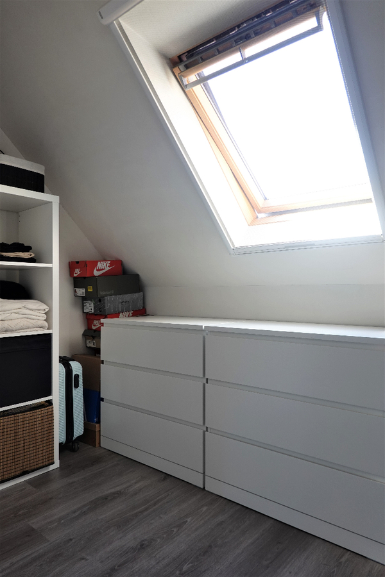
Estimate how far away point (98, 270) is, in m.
2.586
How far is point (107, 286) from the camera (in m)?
2.590
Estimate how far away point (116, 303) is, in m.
2.590
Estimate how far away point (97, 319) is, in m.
2.561
